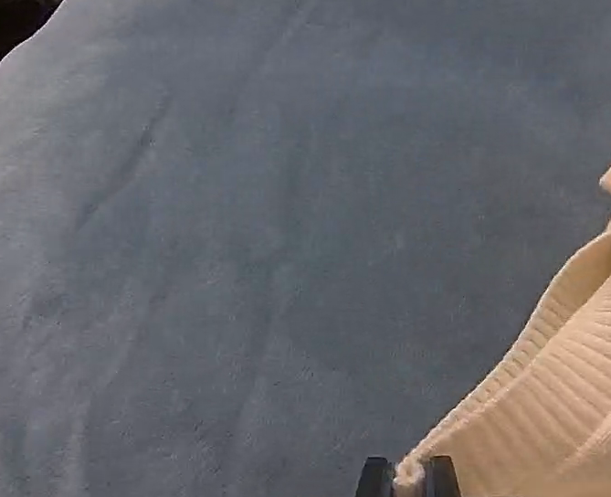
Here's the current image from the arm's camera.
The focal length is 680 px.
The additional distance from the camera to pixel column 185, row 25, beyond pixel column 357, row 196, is 7.8 cm.
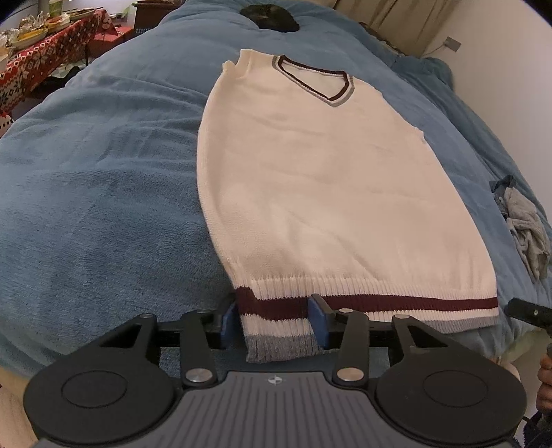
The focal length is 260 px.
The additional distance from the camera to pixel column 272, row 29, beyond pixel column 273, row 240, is 70.0 cm.
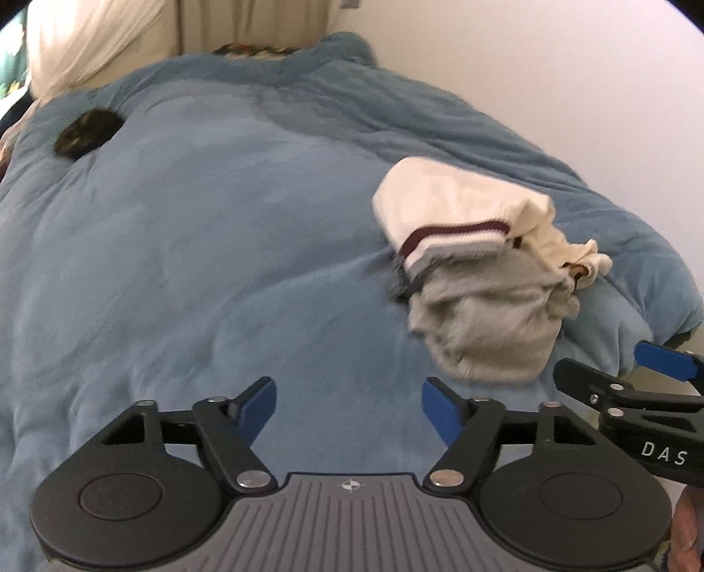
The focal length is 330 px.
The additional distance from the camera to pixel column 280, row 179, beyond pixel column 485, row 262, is 15.1 cm.
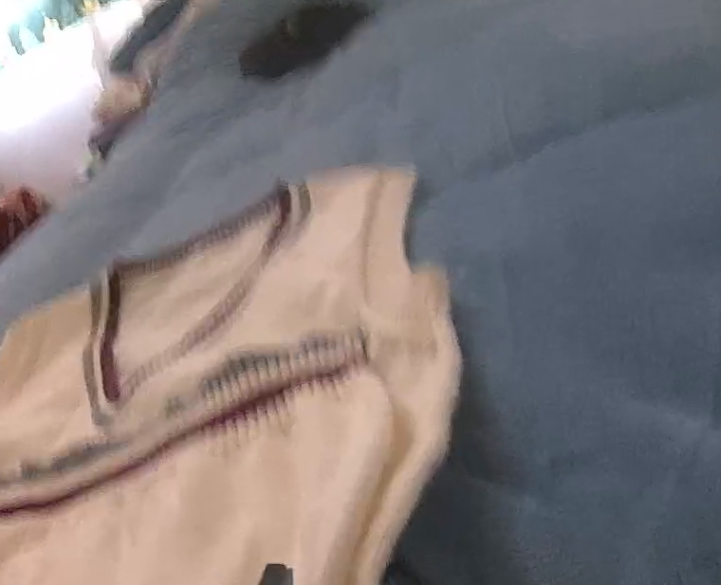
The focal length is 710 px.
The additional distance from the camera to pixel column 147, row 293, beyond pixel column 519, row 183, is 16.4 cm.
